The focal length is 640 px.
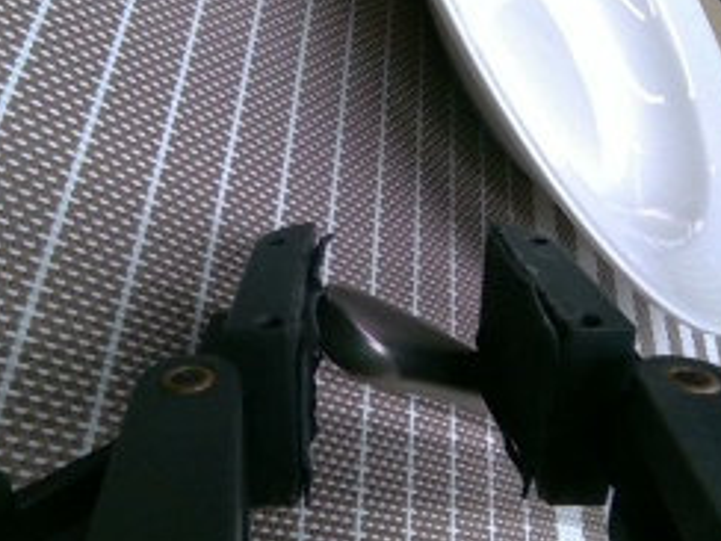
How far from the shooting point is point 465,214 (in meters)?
0.169

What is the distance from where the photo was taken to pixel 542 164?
12.7 cm

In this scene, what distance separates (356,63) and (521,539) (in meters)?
0.118

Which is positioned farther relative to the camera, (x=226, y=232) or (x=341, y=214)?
(x=341, y=214)

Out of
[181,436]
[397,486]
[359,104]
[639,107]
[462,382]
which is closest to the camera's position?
[181,436]

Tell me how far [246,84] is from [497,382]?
7.9cm

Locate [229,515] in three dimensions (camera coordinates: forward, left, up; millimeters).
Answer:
(53, 11, -20)

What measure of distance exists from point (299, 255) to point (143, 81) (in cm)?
5.0

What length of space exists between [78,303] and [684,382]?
8.1cm

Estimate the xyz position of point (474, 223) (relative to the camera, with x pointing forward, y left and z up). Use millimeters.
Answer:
(171, -30, 13)

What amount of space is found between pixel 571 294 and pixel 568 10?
20.5 centimetres

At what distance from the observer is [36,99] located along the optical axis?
0.325ft

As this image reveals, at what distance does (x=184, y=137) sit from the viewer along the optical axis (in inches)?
4.56

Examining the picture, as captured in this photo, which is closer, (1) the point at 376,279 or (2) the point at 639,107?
(1) the point at 376,279

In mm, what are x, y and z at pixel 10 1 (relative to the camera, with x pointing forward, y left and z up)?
(101, 57, 44)

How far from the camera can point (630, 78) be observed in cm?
25.5

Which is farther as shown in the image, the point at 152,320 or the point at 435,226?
the point at 435,226

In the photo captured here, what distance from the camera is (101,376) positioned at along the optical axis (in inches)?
3.69

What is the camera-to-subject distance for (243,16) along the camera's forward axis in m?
0.136

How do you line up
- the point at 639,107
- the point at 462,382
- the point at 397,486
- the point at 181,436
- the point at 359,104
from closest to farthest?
the point at 181,436
the point at 462,382
the point at 397,486
the point at 359,104
the point at 639,107

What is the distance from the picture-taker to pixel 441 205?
0.536 ft

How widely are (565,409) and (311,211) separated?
0.071 metres

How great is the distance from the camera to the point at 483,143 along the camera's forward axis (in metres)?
0.186
